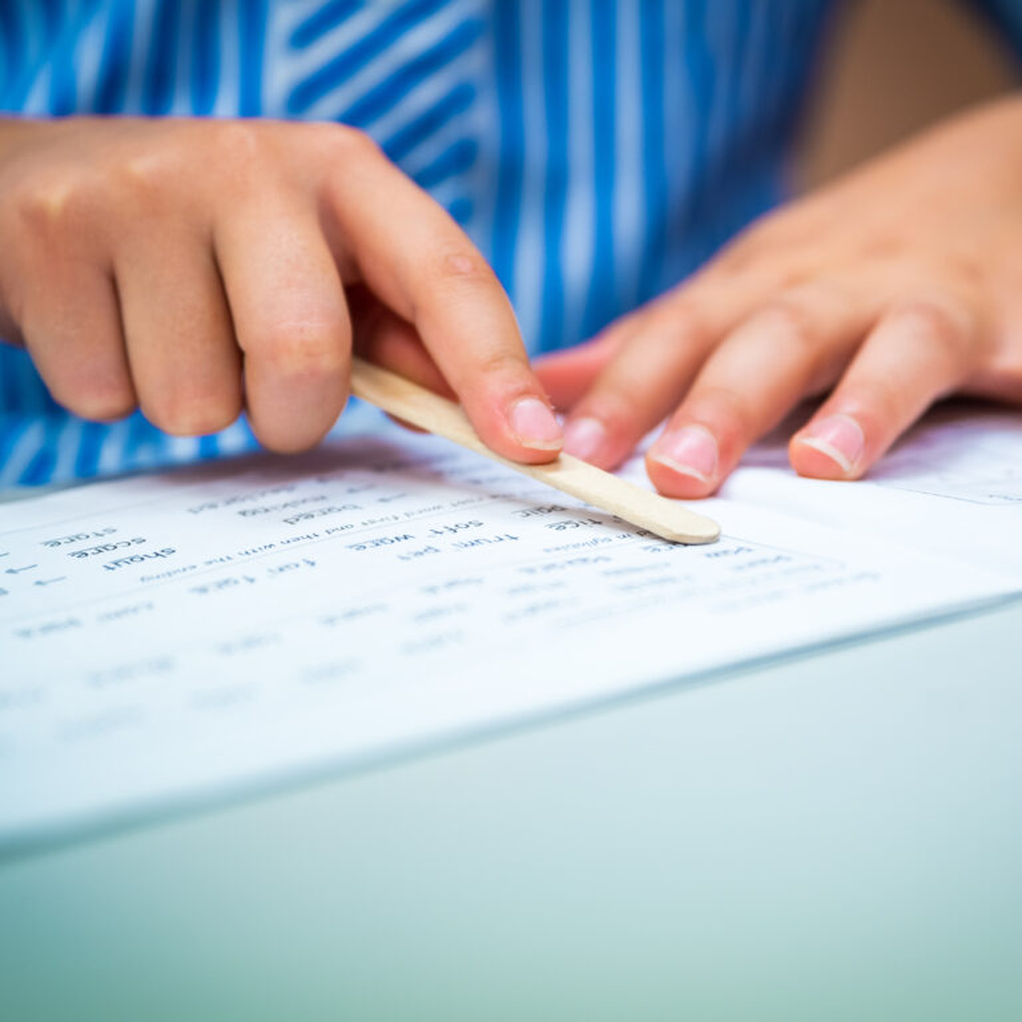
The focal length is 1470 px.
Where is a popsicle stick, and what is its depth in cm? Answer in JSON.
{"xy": [548, 473], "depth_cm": 25.3}
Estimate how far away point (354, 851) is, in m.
0.177
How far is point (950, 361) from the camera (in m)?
0.300
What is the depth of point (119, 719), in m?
0.187
